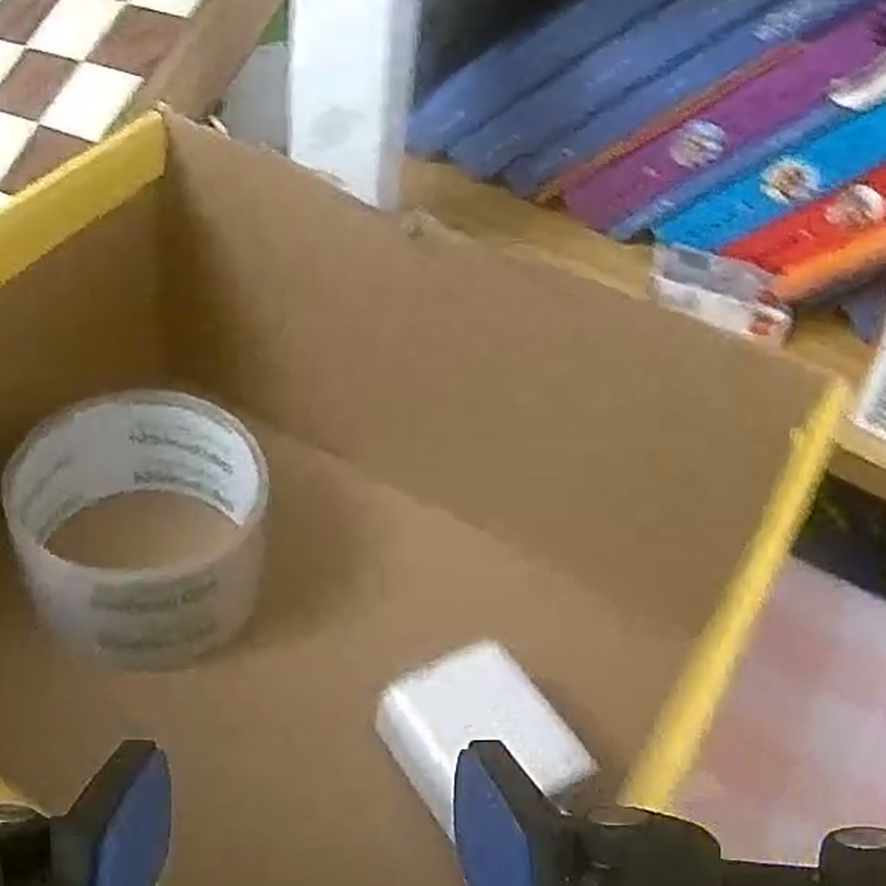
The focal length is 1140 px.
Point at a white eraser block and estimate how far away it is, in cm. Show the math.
Pixel: (473, 695)
Edge pixels: (411, 785), (541, 695)
Apparent size = √((541 - 411)² + (785 - 695)²) = 158 px
Actual size ≈ 4.5 cm
Distance from the camera = focal length × actual size / apparent size = 1140 × 4.5 / 158 = 32.5 cm
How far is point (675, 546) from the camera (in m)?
0.348
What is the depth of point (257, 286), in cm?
38.7
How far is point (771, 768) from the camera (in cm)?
33.3
